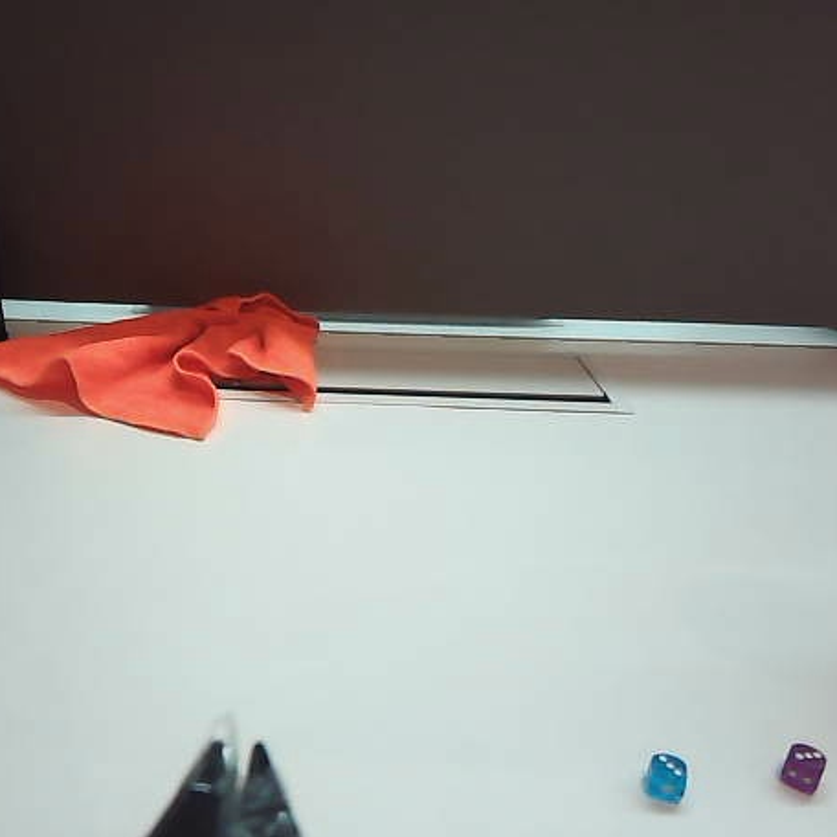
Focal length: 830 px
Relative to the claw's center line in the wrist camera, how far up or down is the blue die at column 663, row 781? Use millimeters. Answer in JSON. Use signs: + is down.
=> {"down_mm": 164}
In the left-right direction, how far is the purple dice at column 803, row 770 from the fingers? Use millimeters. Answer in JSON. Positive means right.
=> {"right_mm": 180}
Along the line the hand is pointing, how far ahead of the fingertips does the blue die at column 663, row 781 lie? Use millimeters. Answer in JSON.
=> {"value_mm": 134}
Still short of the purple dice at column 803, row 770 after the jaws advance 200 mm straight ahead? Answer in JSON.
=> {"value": false}
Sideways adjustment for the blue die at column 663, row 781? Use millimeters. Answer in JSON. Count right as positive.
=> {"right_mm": 129}
